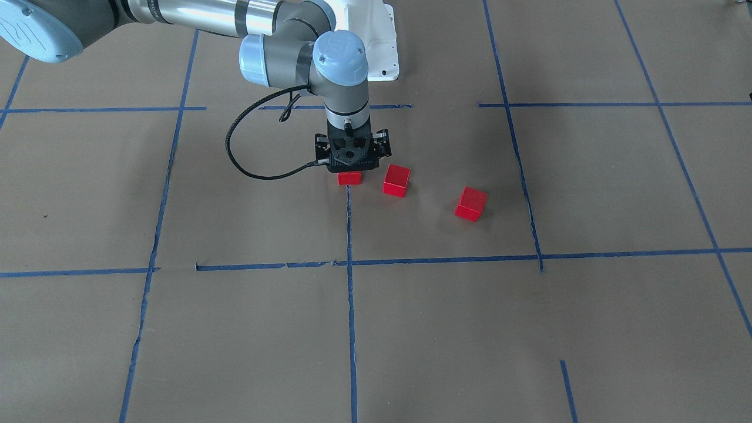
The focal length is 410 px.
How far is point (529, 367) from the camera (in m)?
0.762
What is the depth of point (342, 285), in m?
0.816
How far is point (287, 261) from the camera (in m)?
0.832
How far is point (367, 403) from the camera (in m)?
0.727
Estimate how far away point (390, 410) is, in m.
0.725
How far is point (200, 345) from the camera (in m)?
0.755
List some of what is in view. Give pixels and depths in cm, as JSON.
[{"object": "short horizontal blue tape", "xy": [113, 270], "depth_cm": 80.9}, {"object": "torn horizontal blue tape", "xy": [241, 267], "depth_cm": 82.1}]
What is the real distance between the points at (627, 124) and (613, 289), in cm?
44.0
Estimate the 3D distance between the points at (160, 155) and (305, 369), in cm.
58.1
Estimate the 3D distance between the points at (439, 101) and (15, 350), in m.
1.010
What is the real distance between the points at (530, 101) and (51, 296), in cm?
113.3
